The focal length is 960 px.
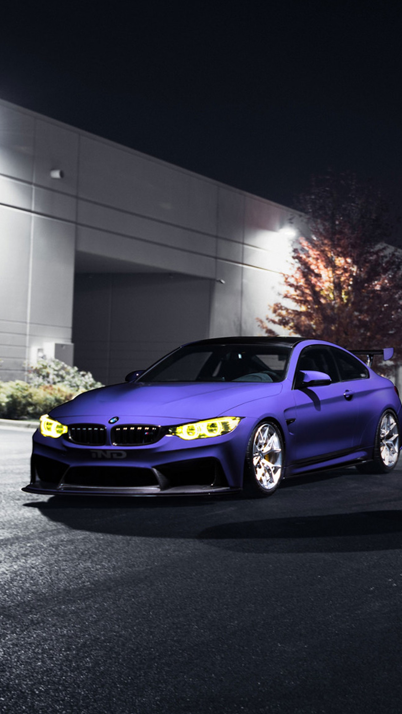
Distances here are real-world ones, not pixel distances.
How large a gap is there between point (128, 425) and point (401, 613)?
3.43 meters

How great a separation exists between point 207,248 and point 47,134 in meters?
7.87

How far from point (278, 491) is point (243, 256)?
25.5 m

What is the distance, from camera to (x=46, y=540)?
6611mm

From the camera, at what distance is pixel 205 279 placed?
3326cm

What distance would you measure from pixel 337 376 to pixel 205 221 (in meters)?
23.0

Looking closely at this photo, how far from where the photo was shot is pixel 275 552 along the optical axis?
20.7ft

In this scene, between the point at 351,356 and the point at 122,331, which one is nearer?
the point at 351,356

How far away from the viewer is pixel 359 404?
10.0m

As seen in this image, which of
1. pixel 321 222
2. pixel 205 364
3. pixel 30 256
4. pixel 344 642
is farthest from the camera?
pixel 321 222

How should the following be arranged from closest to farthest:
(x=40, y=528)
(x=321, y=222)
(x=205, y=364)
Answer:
(x=40, y=528)
(x=205, y=364)
(x=321, y=222)

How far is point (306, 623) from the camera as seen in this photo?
184 inches

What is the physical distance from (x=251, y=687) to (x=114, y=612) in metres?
1.26

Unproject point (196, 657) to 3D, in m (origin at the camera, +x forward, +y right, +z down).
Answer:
(4.12, -0.02, 1.28)

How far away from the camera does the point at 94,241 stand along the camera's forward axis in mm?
28479

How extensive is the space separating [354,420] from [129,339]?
25222mm

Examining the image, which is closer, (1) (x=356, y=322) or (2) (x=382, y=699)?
(2) (x=382, y=699)

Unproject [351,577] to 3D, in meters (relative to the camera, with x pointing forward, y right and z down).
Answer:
(5.64, 0.88, 1.29)

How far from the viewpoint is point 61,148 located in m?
27.3

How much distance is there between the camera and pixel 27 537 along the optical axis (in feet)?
22.1

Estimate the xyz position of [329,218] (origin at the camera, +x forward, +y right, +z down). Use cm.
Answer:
(3183, 429, -464)

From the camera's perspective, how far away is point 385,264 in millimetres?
29835

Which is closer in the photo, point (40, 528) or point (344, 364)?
point (40, 528)
